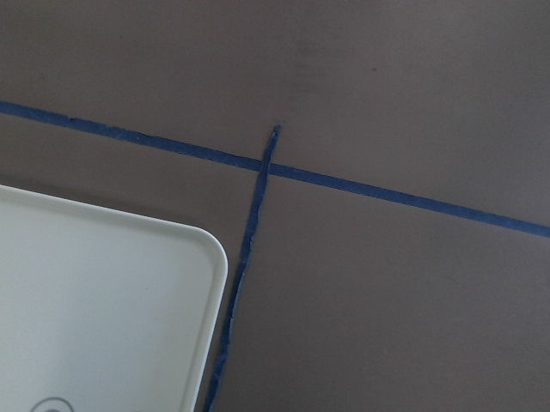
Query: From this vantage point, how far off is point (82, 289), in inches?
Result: Close to 12.7 in.
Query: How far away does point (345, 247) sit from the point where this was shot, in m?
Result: It's roughly 0.354 m from the lens.
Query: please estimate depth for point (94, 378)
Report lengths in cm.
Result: The camera is 32.0 cm from point (94, 378).
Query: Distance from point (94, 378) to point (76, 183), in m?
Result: The distance is about 0.158 m.
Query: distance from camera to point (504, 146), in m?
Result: Around 0.378 m.
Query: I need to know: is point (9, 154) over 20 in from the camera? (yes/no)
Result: No
